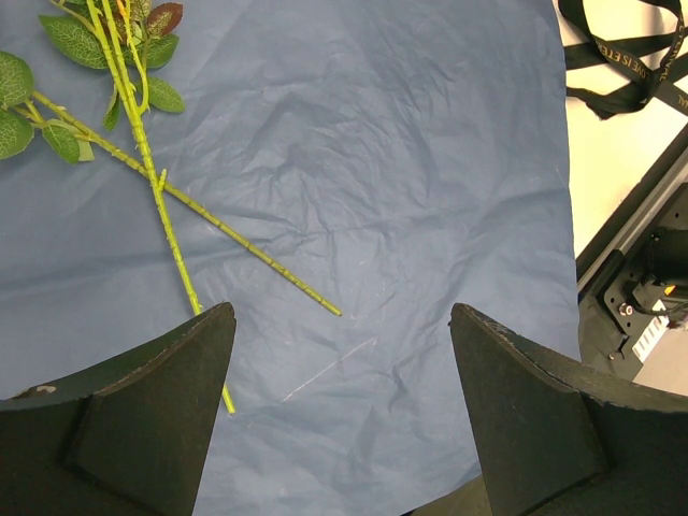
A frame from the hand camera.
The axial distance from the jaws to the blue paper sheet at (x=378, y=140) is 23.2 cm.
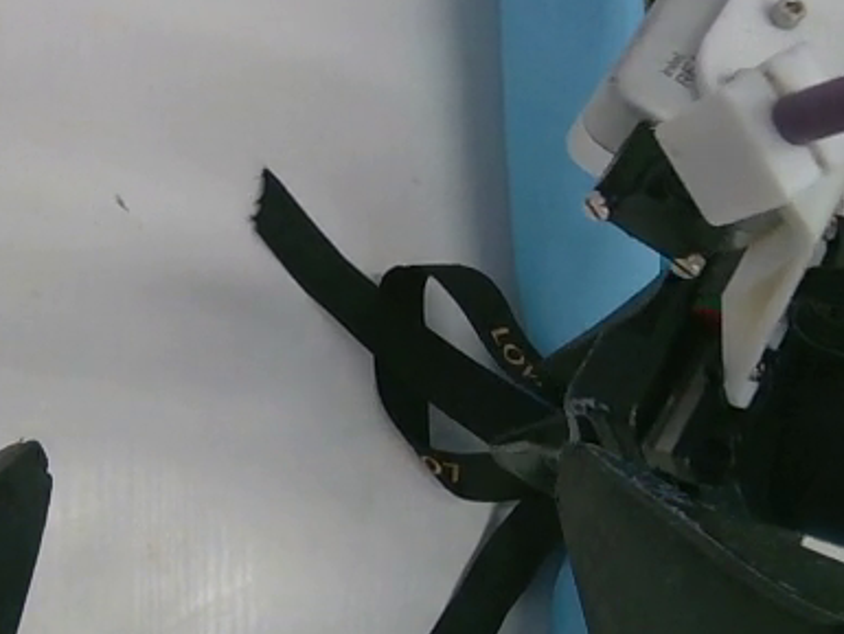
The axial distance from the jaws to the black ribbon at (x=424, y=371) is 14.3 cm.
